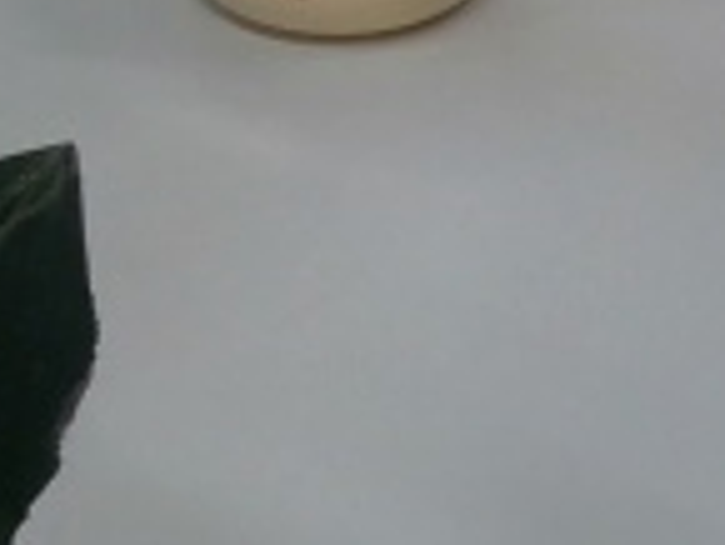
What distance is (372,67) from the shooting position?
12.69 inches

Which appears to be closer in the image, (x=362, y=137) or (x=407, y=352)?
(x=407, y=352)

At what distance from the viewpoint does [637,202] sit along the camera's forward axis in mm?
272

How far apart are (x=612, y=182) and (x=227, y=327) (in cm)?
10.7

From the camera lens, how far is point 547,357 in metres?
0.235

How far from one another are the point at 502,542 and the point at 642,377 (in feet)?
0.167

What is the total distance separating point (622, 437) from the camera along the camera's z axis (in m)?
0.219

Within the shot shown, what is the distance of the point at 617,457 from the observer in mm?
215

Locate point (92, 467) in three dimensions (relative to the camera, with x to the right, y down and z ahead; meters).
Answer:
(-0.052, 0.037, 0.217)

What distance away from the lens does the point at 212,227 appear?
269 millimetres

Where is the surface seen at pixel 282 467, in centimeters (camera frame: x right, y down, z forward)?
(-1.5, 3.7, 21.6)

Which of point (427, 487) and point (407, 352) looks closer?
point (427, 487)

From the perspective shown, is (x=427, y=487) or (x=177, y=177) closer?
(x=427, y=487)

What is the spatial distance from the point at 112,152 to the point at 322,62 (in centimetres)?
7.1

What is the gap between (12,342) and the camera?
80 millimetres

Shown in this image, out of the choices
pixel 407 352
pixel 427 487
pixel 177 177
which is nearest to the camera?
pixel 427 487

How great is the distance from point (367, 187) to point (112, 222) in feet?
0.210

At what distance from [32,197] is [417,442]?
0.145m

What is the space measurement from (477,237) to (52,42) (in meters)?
0.155

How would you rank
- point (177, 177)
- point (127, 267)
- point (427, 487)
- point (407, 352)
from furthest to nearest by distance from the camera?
point (177, 177) → point (127, 267) → point (407, 352) → point (427, 487)

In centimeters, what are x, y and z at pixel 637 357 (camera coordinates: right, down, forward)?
(5.9, 1.8, 23.4)

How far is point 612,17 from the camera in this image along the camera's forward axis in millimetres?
343

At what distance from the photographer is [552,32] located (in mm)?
336
